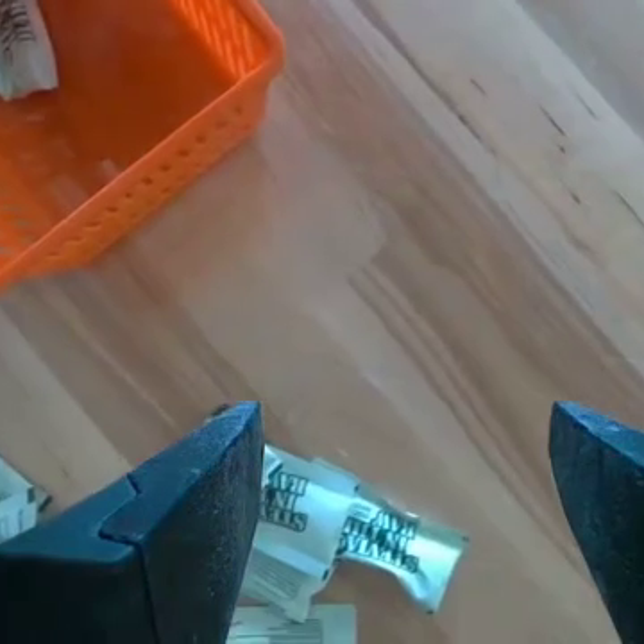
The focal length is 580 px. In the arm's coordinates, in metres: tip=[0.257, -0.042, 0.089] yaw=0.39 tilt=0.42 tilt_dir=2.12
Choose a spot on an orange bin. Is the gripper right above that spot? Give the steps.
Orange bin: at (22, 179)
Where the gripper would land: (409, 392)
Gap right in the image ≈ -0.145 m
Gap up in the image ≈ 0.079 m
Image right, in the arm's axes = (cos(yaw), sin(yaw)) = (cos(0.39), sin(0.39)) = (0.925, 0.380)
Image up, in the arm's axes = (-sin(yaw), cos(yaw)) = (-0.380, 0.925)
Move = gap right · image right + gap up · image up = -0.145 · (0.925, 0.380) + 0.079 · (-0.380, 0.925) = (-0.164, 0.018) m
New position = tip + move = (0.257, -0.042) + (-0.164, 0.018) = (0.093, -0.024) m
Length of the move = √((-0.164)² + 0.018²) = 0.165 m
Lined up (within 0.02 m)? 0.165 ≥ 0.02, so no
